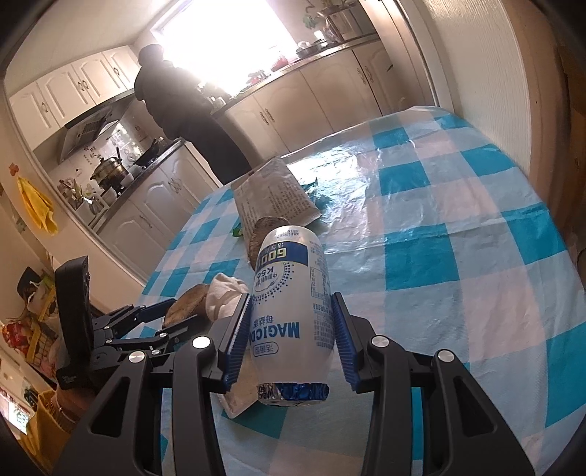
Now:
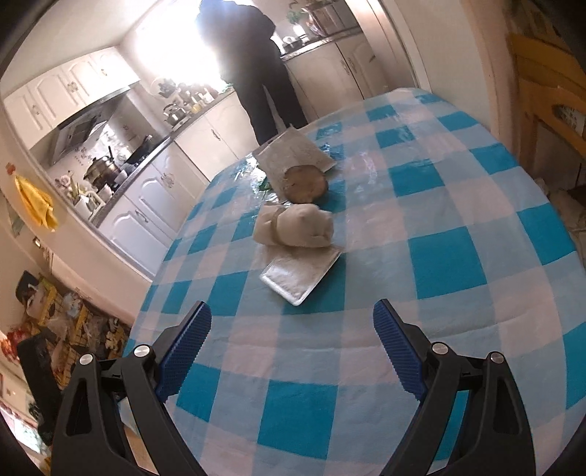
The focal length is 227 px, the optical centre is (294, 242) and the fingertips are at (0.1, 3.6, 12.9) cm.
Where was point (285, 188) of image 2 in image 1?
[250, 247]
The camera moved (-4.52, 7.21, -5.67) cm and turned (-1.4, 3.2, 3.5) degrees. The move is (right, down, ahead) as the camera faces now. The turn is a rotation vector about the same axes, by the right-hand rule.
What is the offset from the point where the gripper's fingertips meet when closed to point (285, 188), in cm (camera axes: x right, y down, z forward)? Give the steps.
Match in image 1: (250, 247)
Lens distortion: small
Without the rotation = (250, 247) rotated by (1.4, -3.2, -3.5) degrees = (237, 245)
Parallax in y = 245 − 188 = 57 px
Pixels from centre = 245 − 242 = 3 px
Depth = (focal length × move down − pixels from centre × move ahead) / parallax = (227 × 7.21 − 3 × (-5.67)) / 57 = (1636.67 − (-17.01)) / 57 = 1653.68 / 57 = 29.0 cm
Right of the camera ≈ -1.3 cm
Down from the camera ≈ -7.1 cm
From the fingertips = (right, down, depth) − fingertips = (-1.3, -7.1, 29.0) − (0.1, 3.6, 12.9) = (-1.4, -10.7, 16.1) cm
Would closing now pinch that exact spot? no
